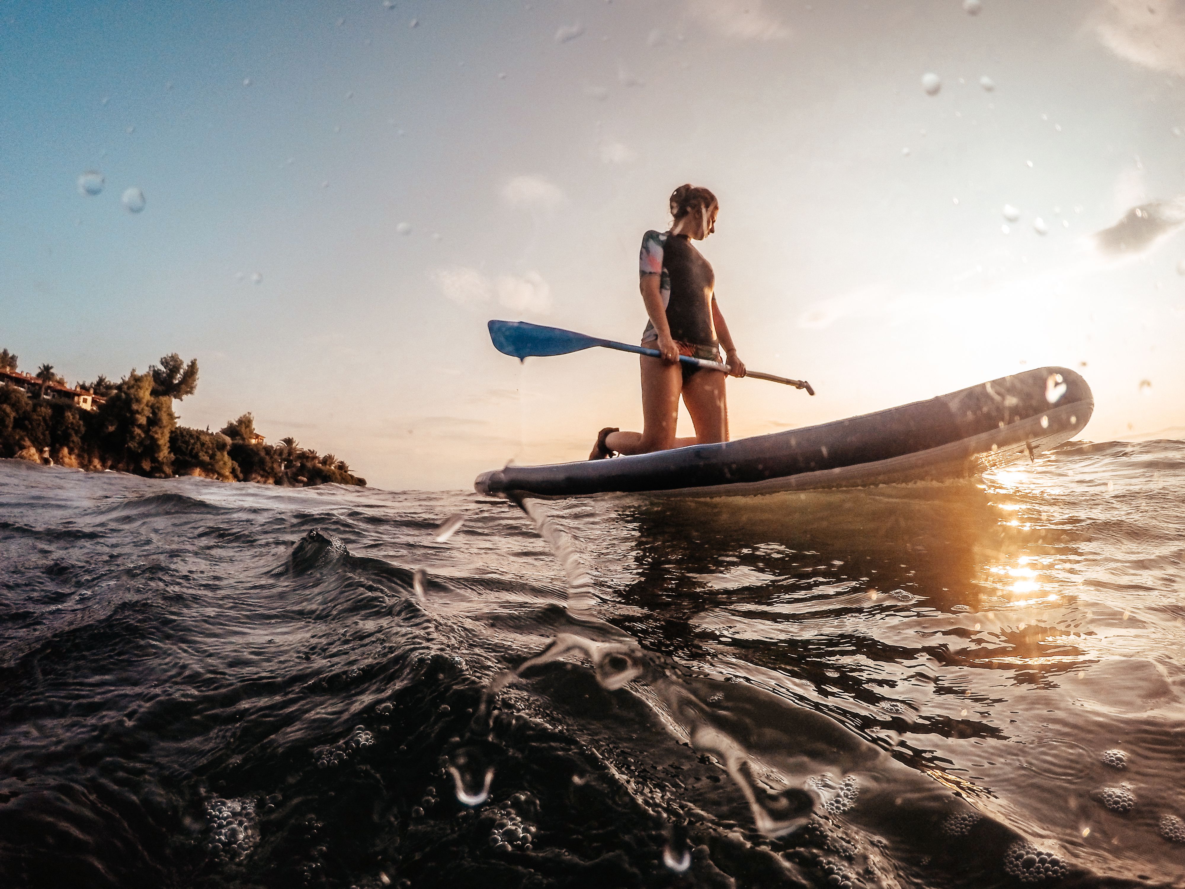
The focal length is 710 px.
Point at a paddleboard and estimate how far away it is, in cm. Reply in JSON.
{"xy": [839, 448], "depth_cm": 279.4}
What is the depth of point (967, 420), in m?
2.70
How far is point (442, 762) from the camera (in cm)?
126.1
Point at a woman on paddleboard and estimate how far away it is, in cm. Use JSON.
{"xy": [679, 335], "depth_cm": 347.8}
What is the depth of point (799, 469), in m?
2.86
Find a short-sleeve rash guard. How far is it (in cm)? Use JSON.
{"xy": [680, 287], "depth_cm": 345.7}
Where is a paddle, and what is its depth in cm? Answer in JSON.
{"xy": [575, 343], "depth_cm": 384.7}
